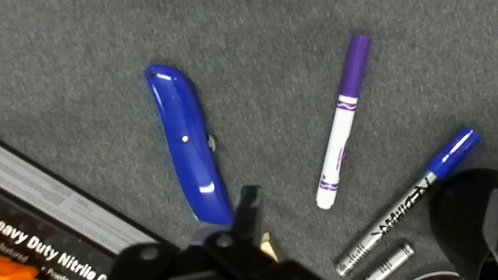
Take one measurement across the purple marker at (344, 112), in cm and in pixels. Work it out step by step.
Real size ≈ 13.9 cm
Edge pixels: (323, 208), (361, 35)
Size in pixels = √((361 − 323)² + (208 − 35)²) = 177 px
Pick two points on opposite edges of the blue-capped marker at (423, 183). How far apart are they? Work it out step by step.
Real size ≈ 16.4 cm
Edge pixels: (337, 272), (475, 132)
Size in pixels = √((475 − 337)² + (272 − 132)²) = 197 px
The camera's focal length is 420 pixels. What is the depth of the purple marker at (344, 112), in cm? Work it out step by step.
Depth = focal length × real size ÷ size in pixels = 420 × 13.9 ÷ 177 = 33.0 cm
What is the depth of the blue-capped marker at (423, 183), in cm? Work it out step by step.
Depth = focal length × real size ÷ size in pixels = 420 × 16.4 ÷ 197 = 35.0 cm
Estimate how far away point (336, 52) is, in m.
0.32
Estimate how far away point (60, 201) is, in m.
0.32
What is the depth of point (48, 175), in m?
0.33
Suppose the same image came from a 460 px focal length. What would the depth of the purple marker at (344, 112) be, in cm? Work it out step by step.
Depth = focal length × real size ÷ size in pixels = 460 × 13.9 ÷ 177 = 36.1 cm
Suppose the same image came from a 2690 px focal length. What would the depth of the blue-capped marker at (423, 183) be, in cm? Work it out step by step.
Depth = focal length × real size ÷ size in pixels = 2690 × 16.4 ÷ 197 = 223.9 cm
